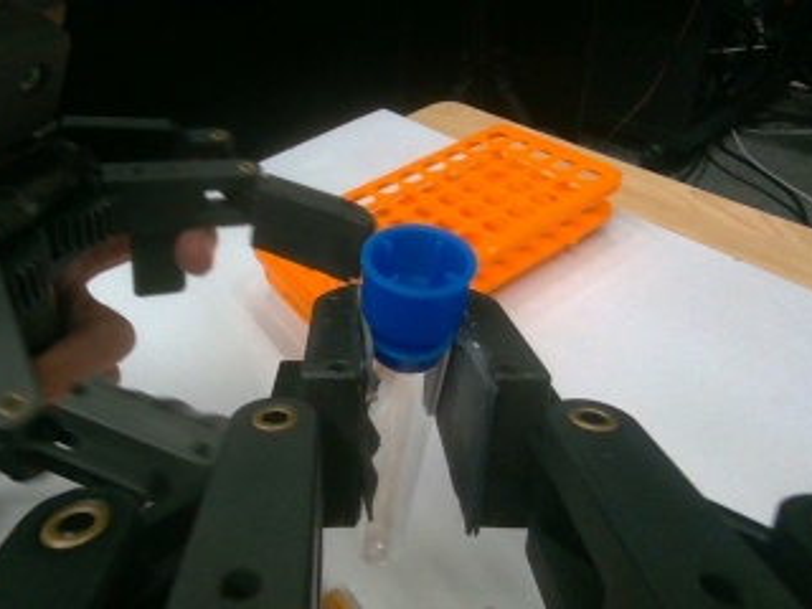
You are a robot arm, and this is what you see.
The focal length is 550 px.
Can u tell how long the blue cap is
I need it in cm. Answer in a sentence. Measured along its longest side, the blue cap is about 2.3 cm.
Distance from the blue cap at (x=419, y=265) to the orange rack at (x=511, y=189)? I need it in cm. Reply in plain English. Straight-line distance, the orange rack at (x=511, y=189) to the blue cap at (x=419, y=265): 32.7 cm.
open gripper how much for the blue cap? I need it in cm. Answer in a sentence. The real-world width of the blue cap is close to 1.5 cm.
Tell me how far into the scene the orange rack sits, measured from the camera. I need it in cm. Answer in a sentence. The camera is separated from the orange rack by 39.2 cm.
